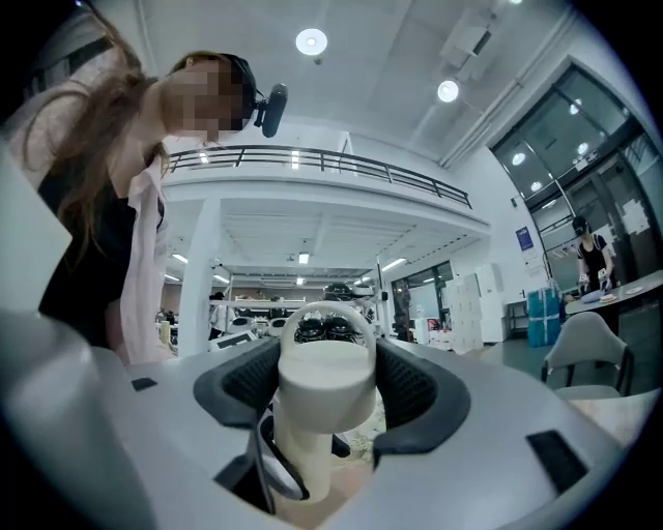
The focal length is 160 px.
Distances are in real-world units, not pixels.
Estimate the distance that separates point (425, 285) and point (278, 200). Answer: roughly 5.52 m
I wonder if point (420, 248) is further away from the camera than point (371, 150). Answer: yes
At what distance from the camera does point (325, 125) appear? Answer: roughly 3.00 m
If you measured from the camera, how much farther would point (425, 285) be than point (209, 276)? Answer: roughly 3.66 m
Point (371, 150) is how far from point (198, 190)? Answer: roughly 3.61 m
